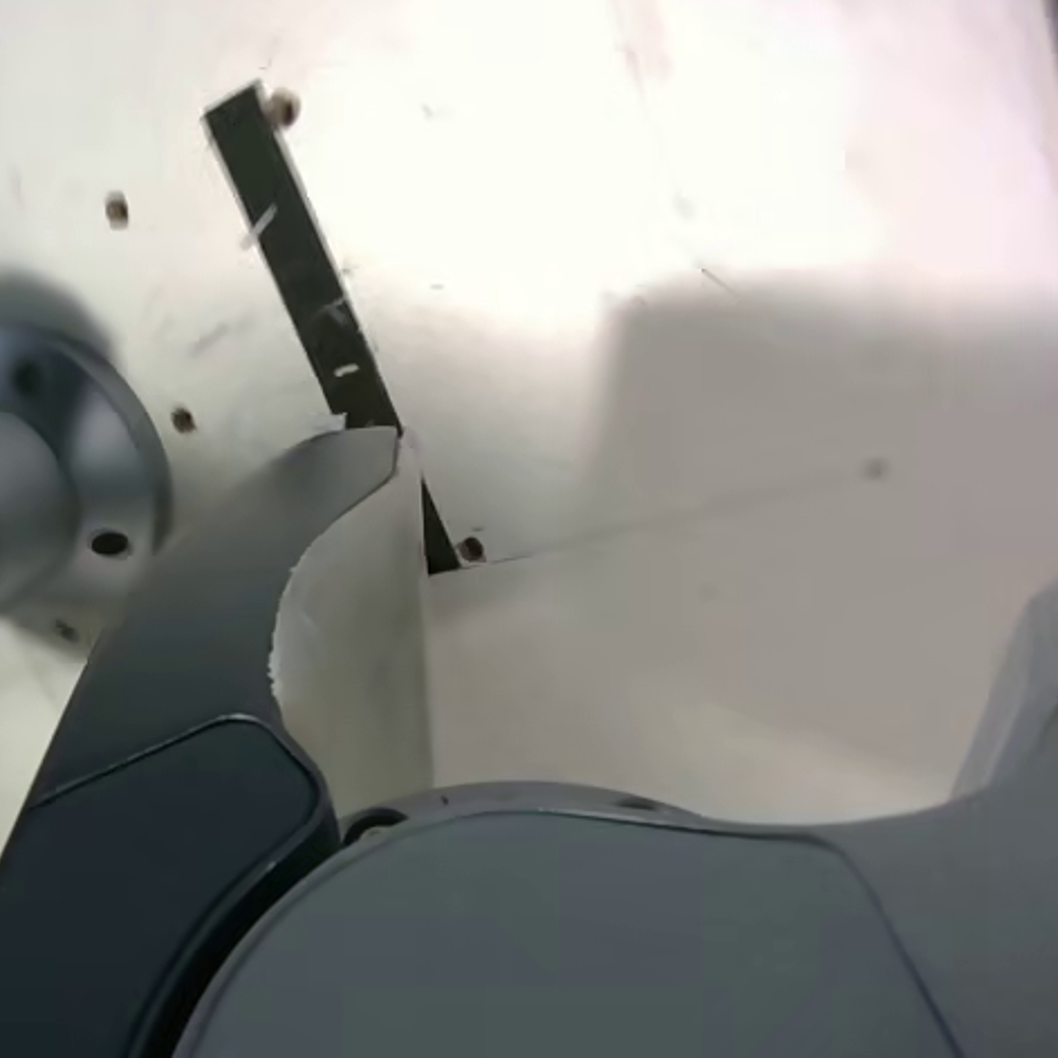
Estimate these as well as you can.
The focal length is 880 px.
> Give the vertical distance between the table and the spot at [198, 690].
18.0 centimeters.
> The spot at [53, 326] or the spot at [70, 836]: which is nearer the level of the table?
The spot at [53, 326].
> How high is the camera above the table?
23.5 centimeters.
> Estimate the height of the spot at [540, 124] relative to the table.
0.0 centimeters.
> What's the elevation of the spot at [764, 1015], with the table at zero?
19.6 centimeters.
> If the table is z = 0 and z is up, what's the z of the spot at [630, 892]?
19.1 centimeters.
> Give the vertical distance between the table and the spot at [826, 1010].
19.5 centimeters.
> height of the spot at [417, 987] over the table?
20.0 centimeters.
